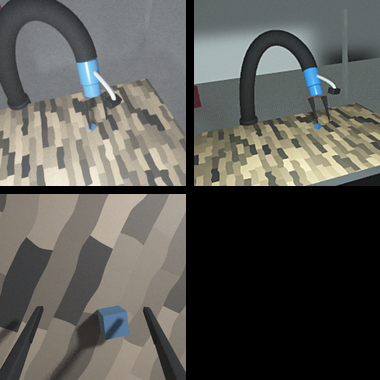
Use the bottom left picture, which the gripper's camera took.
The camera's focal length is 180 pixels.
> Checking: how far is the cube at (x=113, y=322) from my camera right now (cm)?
I'd estimate 14.4 centimeters.
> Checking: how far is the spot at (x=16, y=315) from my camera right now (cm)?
I'd estimate 14.9 centimeters.
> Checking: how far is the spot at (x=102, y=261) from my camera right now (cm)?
I'd estimate 15.6 centimeters.
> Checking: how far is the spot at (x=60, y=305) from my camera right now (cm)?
I'd estimate 15.5 centimeters.
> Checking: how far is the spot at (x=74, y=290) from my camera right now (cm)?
I'd estimate 15.5 centimeters.
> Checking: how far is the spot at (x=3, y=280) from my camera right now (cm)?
I'd estimate 14.3 centimeters.
